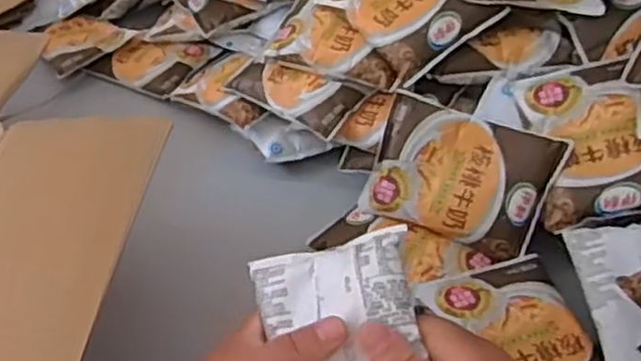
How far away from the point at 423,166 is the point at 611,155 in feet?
0.418

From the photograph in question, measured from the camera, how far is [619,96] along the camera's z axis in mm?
585

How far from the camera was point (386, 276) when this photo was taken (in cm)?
42.4

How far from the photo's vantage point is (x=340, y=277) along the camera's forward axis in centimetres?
43.8

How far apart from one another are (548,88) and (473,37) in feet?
0.231

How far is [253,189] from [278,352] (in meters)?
0.314

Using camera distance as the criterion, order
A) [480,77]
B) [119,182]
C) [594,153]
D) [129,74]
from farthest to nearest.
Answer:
[129,74] > [480,77] > [594,153] > [119,182]

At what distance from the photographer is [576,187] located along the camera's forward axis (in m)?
0.563

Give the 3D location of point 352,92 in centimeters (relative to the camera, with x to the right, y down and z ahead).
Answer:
(2.5, -7.2, 63.8)

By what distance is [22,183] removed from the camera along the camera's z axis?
0.501 m

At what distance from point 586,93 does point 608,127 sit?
0.107 ft

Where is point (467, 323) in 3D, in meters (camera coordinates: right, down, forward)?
(0.099, 0.099, 0.526)

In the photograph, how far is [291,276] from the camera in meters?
0.451

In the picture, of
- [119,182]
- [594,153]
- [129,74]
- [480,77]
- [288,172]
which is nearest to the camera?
[119,182]

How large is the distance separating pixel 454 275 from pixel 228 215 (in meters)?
0.238

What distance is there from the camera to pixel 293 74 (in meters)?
0.654

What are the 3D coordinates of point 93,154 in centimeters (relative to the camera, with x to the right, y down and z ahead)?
(-16.4, -1.9, 51.9)

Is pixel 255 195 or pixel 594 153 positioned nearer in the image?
pixel 594 153

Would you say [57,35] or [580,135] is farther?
[57,35]

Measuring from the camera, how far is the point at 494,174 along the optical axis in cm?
57.0

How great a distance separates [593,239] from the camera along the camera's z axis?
0.543 meters

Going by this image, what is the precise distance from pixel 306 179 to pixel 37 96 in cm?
31.0
